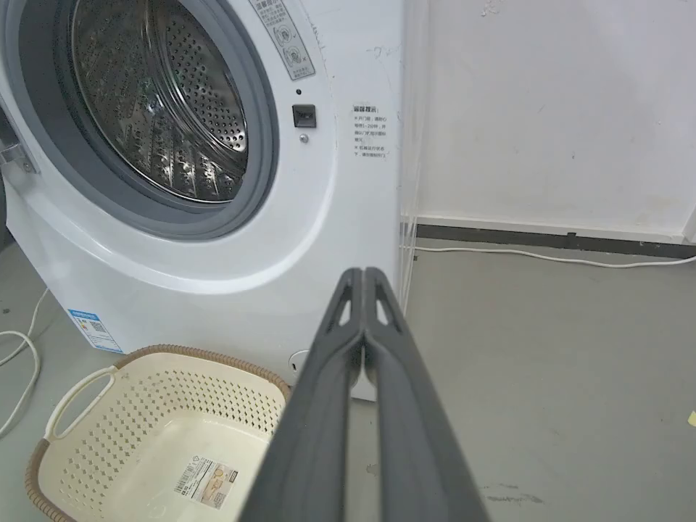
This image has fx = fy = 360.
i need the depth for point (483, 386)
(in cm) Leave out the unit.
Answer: 64.4
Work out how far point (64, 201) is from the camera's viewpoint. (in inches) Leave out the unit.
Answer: 20.9
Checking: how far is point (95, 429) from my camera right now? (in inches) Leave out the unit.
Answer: 20.0
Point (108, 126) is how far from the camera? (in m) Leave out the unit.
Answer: 0.554
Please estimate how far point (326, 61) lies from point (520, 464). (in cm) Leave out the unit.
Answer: 61.4
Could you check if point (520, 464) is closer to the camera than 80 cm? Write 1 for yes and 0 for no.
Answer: 1
